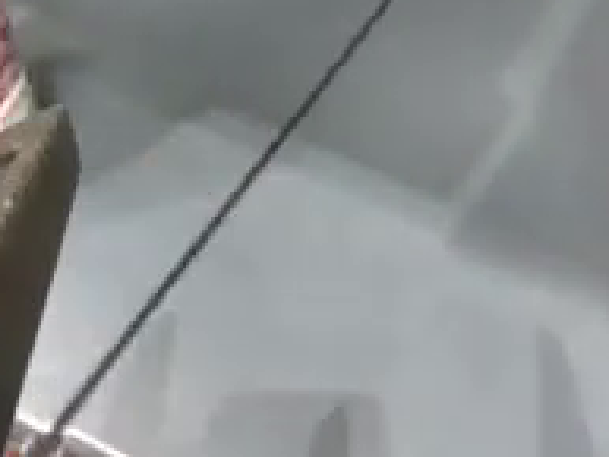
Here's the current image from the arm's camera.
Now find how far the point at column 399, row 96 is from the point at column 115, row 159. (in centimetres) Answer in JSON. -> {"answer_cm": 10.0}
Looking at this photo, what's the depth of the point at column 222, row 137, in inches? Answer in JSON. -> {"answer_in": 13.7}
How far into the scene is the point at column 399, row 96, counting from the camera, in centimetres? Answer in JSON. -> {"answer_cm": 36.4}
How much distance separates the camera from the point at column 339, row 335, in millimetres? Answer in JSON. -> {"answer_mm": 301}
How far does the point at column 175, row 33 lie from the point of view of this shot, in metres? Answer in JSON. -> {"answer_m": 0.376}
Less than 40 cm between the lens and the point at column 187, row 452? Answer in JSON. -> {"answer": true}
